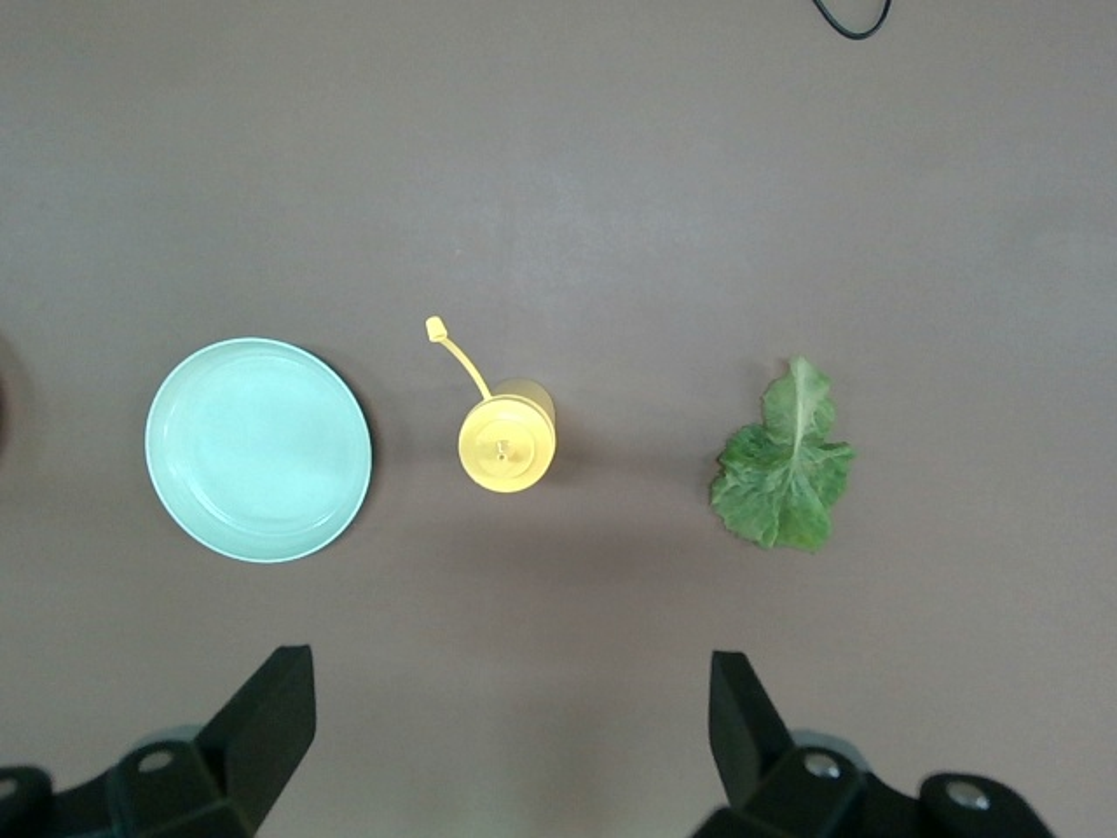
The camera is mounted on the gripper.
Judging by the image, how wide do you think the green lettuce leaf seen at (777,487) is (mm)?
104

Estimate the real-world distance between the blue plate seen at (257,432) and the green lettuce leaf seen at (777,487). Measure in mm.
460

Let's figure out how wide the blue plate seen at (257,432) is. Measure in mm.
196

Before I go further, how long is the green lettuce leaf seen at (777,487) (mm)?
160

